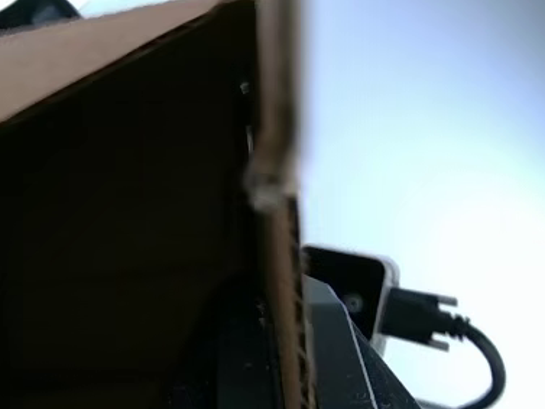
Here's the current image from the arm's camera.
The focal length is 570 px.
From where the picture was taken, the spot at pixel (325, 383) is about 0.067 metres away.
From where the picture was taken, the spot at pixel (188, 340) is about 0.072 metres away.
From where the picture was taken, the spot at pixel (401, 312) is about 0.217 metres away.
From where the picture was taken, the spot at pixel (54, 98) is about 0.055 metres away.
From where the picture was taken, the spot at pixel (379, 338) is about 0.218 metres away.
From where the picture was taken, the spot at pixel (369, 380) is about 0.069 metres away.
A straight line from the spot at pixel (188, 340) to the spot at pixel (54, 98) would be 0.034 metres long.
Measured point to point, the spot at pixel (379, 338) and the spot at pixel (325, 383) are 0.158 metres apart.
